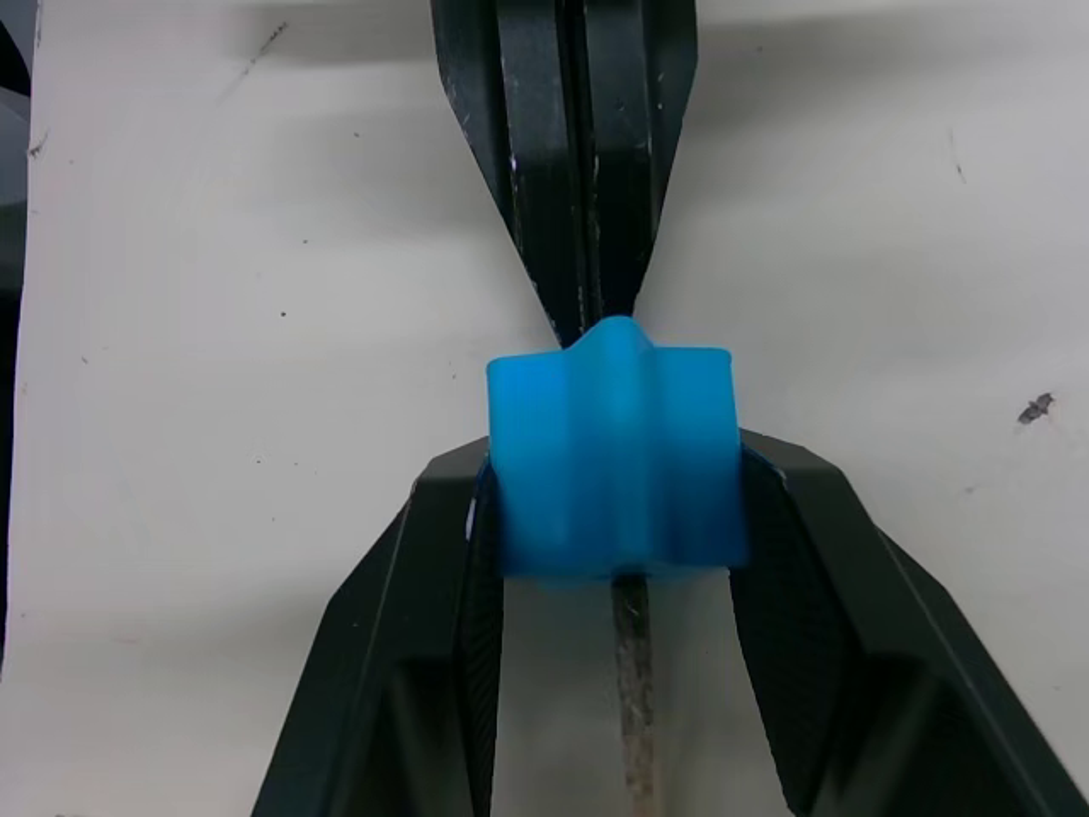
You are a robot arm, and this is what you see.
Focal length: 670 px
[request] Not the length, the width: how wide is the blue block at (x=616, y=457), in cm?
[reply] 3.1 cm.
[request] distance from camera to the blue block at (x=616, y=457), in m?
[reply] 0.075 m.
